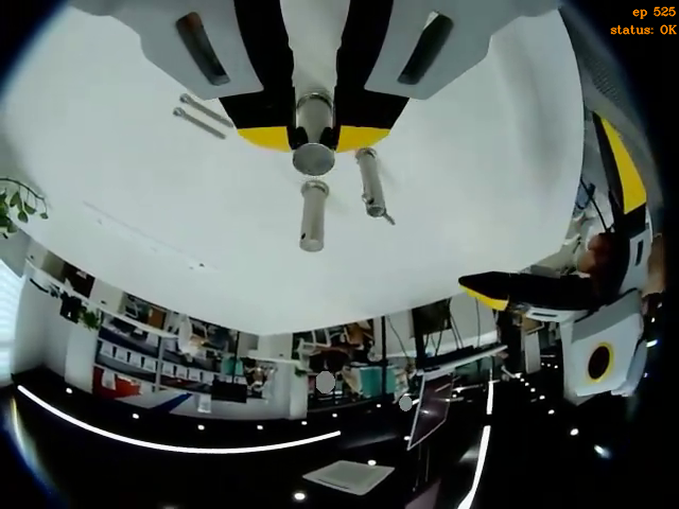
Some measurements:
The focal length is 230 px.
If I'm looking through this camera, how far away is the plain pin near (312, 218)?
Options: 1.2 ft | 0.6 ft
0.6 ft
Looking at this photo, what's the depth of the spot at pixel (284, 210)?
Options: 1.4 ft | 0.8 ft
0.8 ft
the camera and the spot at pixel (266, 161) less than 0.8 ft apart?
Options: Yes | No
Yes
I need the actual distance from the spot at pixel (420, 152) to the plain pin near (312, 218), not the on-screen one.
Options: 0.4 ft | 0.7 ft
0.4 ft
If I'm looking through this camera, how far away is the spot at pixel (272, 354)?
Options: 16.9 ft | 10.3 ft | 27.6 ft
10.3 ft
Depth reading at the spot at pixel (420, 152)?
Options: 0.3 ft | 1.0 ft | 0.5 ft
0.5 ft
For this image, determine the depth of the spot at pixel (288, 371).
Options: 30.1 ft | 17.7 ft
17.7 ft
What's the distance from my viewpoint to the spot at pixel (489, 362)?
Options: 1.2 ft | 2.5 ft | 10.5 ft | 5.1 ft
10.5 ft
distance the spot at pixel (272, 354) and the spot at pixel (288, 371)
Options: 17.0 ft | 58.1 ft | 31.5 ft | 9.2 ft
9.2 ft
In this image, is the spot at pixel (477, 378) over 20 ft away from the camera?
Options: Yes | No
No
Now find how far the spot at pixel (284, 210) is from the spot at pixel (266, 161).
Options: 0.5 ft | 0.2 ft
0.2 ft
